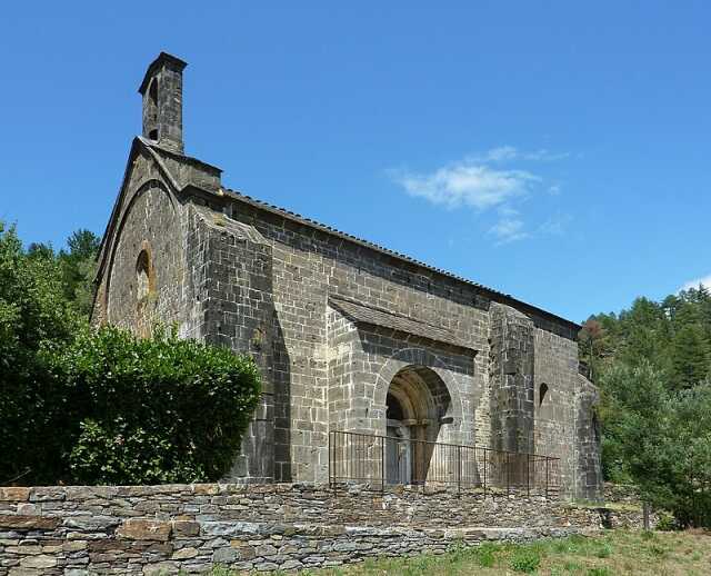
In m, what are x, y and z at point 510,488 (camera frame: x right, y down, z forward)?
(4.10, 5.30, 18.92)

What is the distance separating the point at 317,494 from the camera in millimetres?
12797

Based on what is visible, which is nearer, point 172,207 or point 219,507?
point 219,507

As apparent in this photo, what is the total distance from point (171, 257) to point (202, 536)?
334 inches

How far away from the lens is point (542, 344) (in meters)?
27.0

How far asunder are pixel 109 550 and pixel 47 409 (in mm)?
3195

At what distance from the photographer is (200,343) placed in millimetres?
14461

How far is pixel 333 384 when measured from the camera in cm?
1770

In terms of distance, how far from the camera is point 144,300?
756 inches

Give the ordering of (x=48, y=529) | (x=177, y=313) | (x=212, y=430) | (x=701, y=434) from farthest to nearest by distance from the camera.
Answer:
(x=701, y=434)
(x=177, y=313)
(x=212, y=430)
(x=48, y=529)

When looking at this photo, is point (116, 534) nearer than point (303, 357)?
Yes

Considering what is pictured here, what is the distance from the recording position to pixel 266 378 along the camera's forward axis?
1524cm

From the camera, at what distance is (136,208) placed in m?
20.4

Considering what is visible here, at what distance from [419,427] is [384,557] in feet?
21.7

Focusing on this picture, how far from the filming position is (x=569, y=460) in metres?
27.4

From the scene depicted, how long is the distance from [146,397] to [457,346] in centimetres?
939

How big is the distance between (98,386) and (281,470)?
5.57 meters

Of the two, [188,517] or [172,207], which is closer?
[188,517]

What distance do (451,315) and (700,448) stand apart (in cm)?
837

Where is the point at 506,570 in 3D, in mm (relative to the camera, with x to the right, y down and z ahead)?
(2764, 5191, 13133)

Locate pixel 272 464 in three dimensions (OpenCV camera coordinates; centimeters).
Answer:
(-175, 372, 1509)

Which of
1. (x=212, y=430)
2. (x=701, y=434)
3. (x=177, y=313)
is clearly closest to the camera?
(x=212, y=430)

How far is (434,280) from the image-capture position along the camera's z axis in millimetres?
22344
